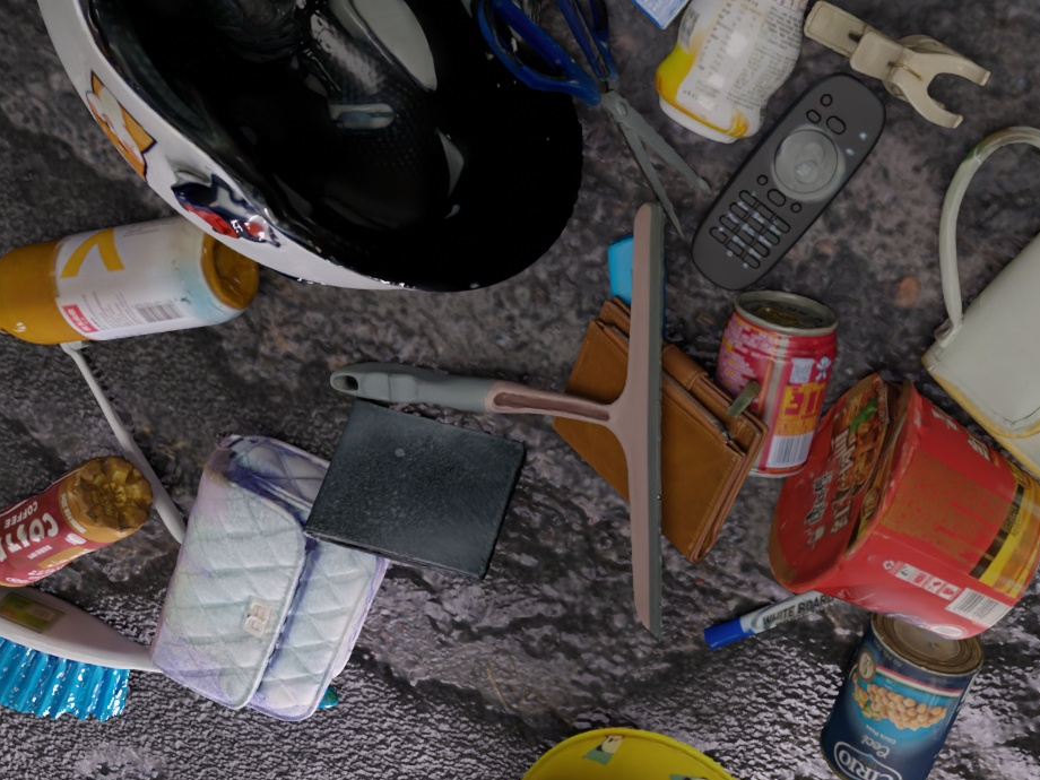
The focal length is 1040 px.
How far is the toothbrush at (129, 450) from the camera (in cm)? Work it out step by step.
Opposite edges: (71, 341), (184, 538)
Physical size across the line of sight ~ 15.9 cm
Size in the image = sqrt((184 - 71)**2 + (538 - 341)**2) = 227 px
Depth = focal length * physical size / size in the image = 1040 * 15.9 / 227 = 72.8 cm
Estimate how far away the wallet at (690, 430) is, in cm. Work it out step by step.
Opposite edges: (578, 353), (734, 501)
Physical size across the line of sight ~ 12.6 cm
Size in the image = sqrt((734 - 578)**2 + (501 - 353)**2) = 215 px
Depth = focal length * physical size / size in the image = 1040 * 12.6 / 215 = 60.9 cm
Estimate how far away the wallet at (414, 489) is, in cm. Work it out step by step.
Opposite edges: (328, 466), (505, 519)
Physical size across the line of sight ~ 11.9 cm
Size in the image = sqrt((505 - 328)**2 + (519 - 466)**2) = 185 px
Depth = focal length * physical size / size in the image = 1040 * 11.9 / 185 = 66.9 cm
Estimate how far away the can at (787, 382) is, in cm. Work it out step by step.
Opposite edges: (798, 295), (753, 475)
Physical size across the line of sight ~ 10.9 cm
Size in the image = sqrt((798 - 753)**2 + (475 - 295)**2) = 186 px
Depth = focal length * physical size / size in the image = 1040 * 10.9 / 186 = 60.9 cm
